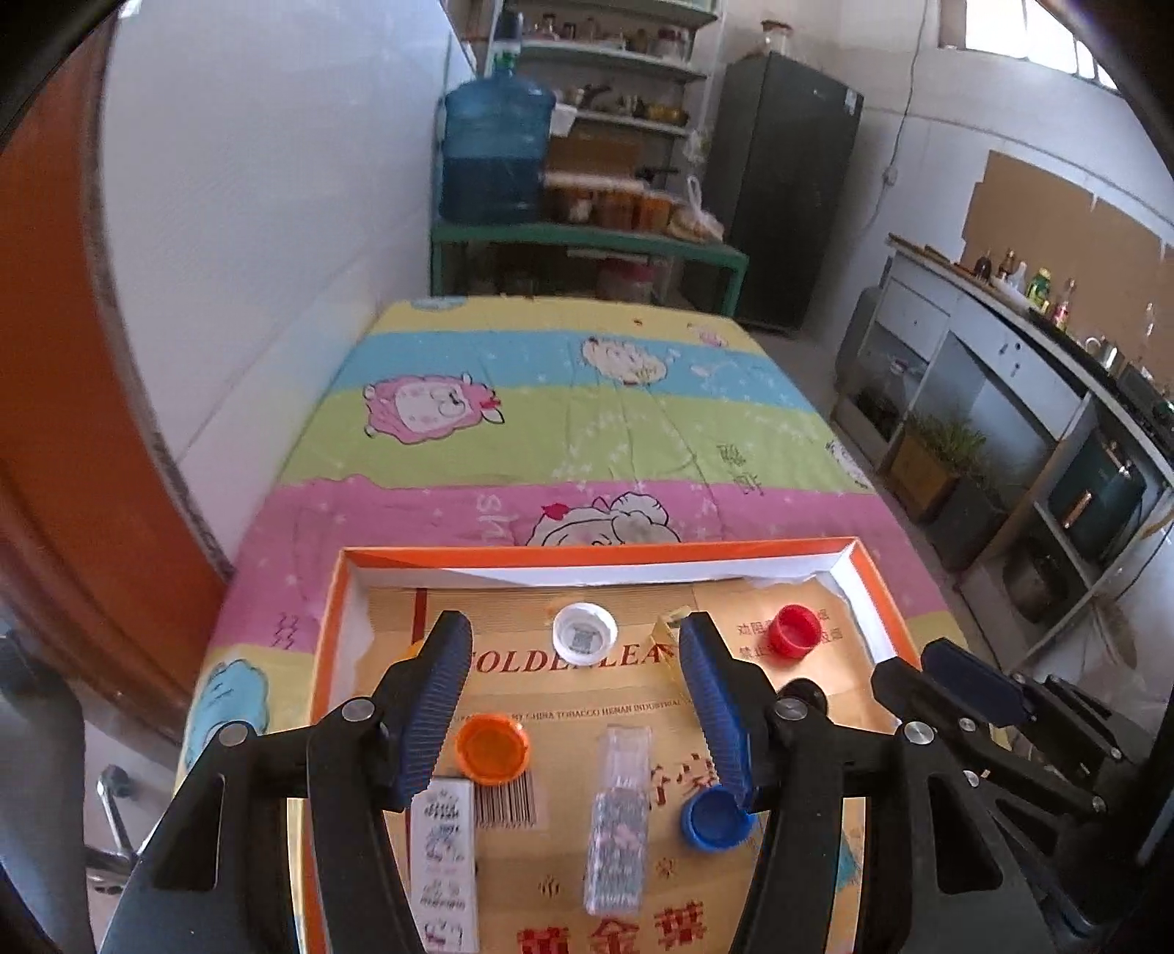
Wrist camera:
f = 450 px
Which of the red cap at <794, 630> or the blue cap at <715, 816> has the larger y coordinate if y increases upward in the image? The red cap.
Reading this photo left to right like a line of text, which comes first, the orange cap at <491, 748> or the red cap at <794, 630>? The orange cap.
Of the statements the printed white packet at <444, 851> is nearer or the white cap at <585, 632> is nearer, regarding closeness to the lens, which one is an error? The white cap is nearer.
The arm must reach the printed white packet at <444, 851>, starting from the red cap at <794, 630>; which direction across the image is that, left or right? Left.
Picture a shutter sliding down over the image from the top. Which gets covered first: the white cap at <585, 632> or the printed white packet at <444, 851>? The white cap.
